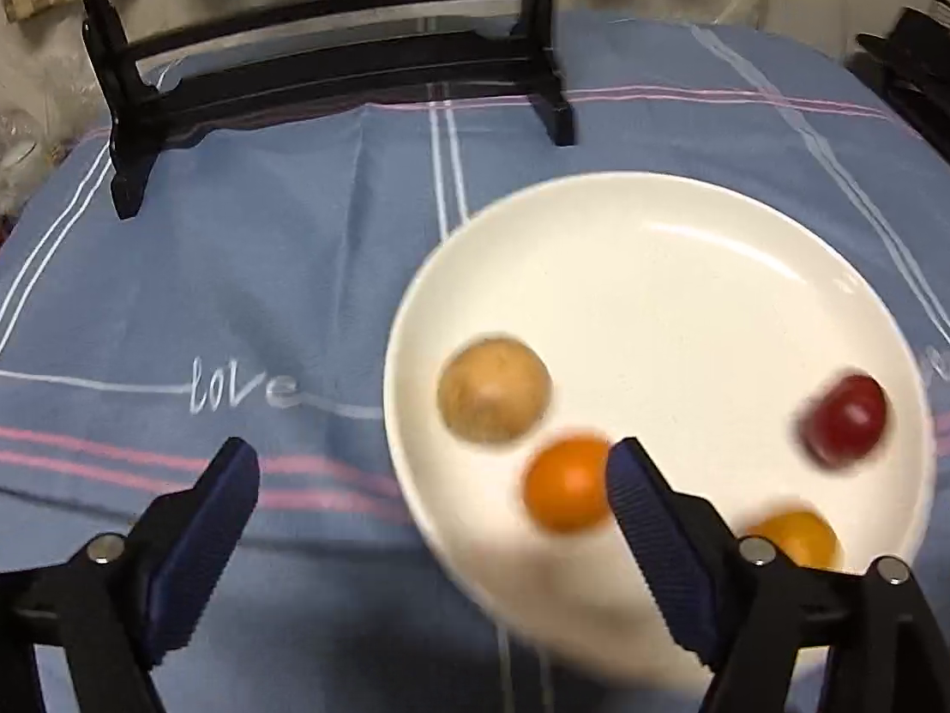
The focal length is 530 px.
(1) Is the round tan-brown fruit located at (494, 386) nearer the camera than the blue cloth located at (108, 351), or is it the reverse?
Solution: the round tan-brown fruit
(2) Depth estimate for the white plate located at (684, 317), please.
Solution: 0.242 meters
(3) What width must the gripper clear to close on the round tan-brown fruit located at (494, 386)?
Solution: 0.044 meters
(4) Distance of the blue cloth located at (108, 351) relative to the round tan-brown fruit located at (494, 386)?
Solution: 0.214 meters
